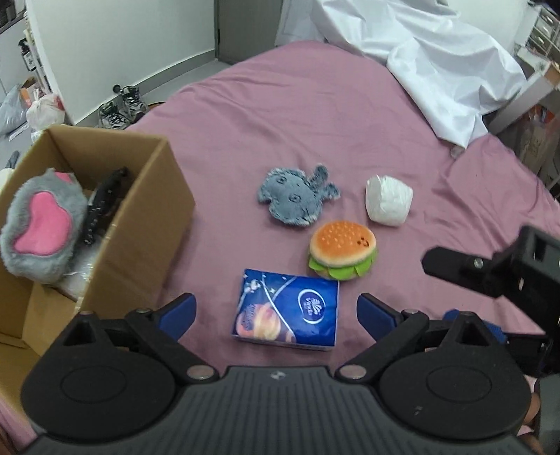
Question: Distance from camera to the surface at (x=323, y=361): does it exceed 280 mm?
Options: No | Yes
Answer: No

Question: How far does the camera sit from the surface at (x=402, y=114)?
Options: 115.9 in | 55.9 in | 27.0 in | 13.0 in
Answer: 13.0 in

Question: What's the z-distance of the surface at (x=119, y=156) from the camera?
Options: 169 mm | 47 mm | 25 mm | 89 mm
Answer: 169 mm

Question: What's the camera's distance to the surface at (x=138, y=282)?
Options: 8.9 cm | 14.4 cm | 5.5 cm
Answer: 14.4 cm

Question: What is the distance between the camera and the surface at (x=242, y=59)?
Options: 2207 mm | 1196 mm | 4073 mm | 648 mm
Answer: 1196 mm

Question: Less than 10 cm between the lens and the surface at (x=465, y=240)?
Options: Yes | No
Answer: No

